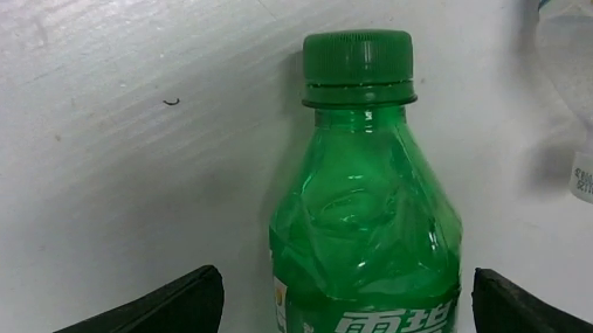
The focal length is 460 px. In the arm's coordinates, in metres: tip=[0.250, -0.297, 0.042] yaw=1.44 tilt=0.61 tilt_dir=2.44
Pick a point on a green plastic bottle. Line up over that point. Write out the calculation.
Green plastic bottle: at (366, 227)
Spot straight below the gripper: (345, 278)
Offset right in the image ≈ 0.001 m
Offset up in the image ≈ 0.024 m
Image right, in the arm's axes = (cos(yaw), sin(yaw)) = (cos(1.44), sin(1.44)) = (0.130, 0.991)
Image up, in the arm's axes = (-sin(yaw), cos(yaw)) = (-0.991, 0.130)
Move = offset right × image right + offset up × image up = 0.001 × (0.130, 0.991) + 0.024 × (-0.991, 0.130) = (-0.024, 0.004) m
New position = tip + move = (0.250, -0.297) + (-0.024, 0.004) = (0.226, -0.293) m
Length of the move = √((-0.024)² + 0.004²) = 0.024 m
Lined up already (within 0.02 m)? 0.024 ≥ 0.02, so no
